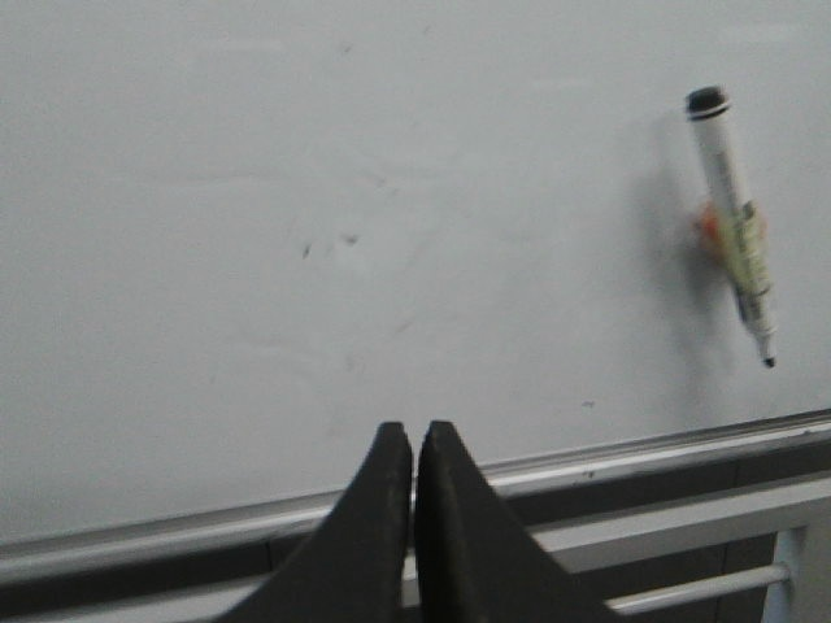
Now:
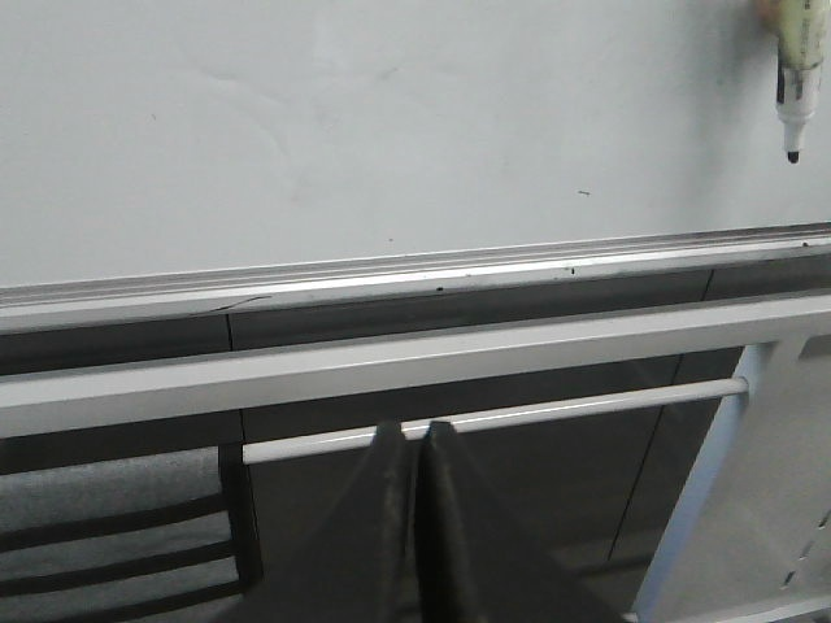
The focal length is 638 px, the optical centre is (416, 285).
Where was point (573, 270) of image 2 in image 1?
[590, 474]
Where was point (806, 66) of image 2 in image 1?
[756, 294]
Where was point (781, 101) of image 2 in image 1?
[745, 320]
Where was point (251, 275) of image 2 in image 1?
[297, 504]
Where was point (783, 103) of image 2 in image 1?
[747, 321]
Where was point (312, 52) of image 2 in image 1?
[344, 318]
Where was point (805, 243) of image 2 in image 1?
[806, 430]
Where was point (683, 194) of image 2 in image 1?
[679, 397]
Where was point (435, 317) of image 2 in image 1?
hidden
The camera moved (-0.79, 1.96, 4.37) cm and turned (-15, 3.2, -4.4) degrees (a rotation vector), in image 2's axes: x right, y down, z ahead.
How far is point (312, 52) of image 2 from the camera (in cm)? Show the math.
Match in image 1: (344, 318)
Lens distortion: small
With the camera's turn undone = (344, 318) rotated by (15, -3.2, 4.4) degrees = (310, 141)
Disparity in y = 141 - 52 = 89 px
Pixels from centre = 141 - 285 = -144 px
Depth = (focal length * move down - pixels from centre * move ahead) / disparity = (638 * 1.96 - (-144) * 4.37) / 89 = (1250.48 - (-629.28)) / 89 = 1879.76 / 89 = 21.1 cm
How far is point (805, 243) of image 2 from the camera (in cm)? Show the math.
Match in image 1: (806, 430)
Lens distortion: small
With the camera's turn undone = (806, 430) rotated by (15, -3.2, 4.4) degrees = (743, 285)
Disparity in x = 743 - 805 = -62 px
Pixels from centre = 743 - 416 = 327 px
Depth = (focal length * move right - pixels from centre * move ahead) / disparity = (638 * (-0.79) - 327 * 4.37) / (-62) = (-504.02 - 1428.99) / (-62) = -1933.01 / (-62) = 31.2 cm
